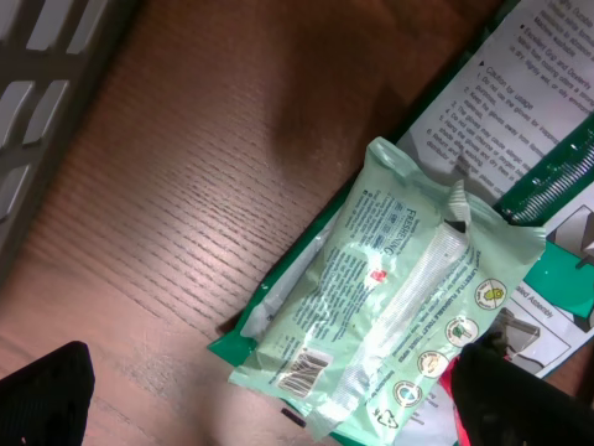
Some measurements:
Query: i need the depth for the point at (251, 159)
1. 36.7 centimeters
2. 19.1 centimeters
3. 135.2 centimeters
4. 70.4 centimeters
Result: 2
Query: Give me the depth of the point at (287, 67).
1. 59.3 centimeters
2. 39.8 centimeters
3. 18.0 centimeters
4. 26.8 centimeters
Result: 3
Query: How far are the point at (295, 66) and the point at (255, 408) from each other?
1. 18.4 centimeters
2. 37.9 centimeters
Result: 1
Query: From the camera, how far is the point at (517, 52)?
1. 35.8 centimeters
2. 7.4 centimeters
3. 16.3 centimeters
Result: 3
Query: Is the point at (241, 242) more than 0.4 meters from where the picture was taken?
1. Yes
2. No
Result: 2
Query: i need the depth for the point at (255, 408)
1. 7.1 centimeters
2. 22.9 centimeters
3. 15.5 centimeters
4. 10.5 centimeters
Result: 2
